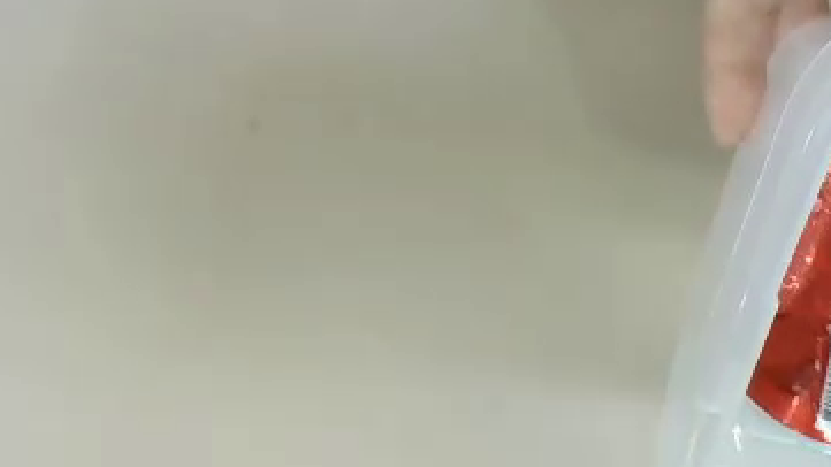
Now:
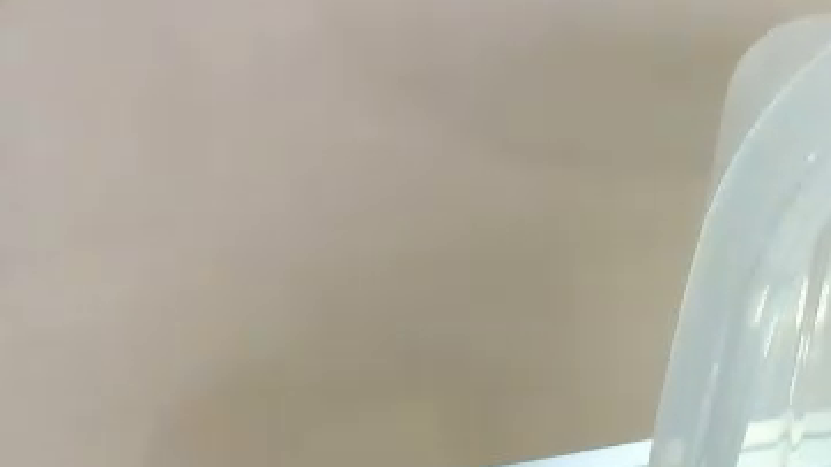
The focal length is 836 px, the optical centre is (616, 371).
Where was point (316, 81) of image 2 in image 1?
[356, 431]
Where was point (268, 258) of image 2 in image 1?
out of view
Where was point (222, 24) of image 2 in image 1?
[287, 365]
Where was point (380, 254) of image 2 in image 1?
out of view
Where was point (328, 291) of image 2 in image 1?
out of view
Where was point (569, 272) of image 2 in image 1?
out of view
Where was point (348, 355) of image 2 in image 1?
out of view
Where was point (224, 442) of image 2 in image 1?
out of view
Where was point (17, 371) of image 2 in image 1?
out of view
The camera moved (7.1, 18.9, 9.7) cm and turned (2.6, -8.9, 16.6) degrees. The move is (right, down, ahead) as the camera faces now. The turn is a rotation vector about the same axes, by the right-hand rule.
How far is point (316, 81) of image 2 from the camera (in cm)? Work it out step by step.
Same point in image 1: (356, 431)
Lens distortion: too large to triangulate
Depth by eye ≈ 30.7 cm
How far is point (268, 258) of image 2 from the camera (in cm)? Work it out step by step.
Same point in image 1: out of view, so can't triangulate
Depth by eye ≈ 33.8 cm
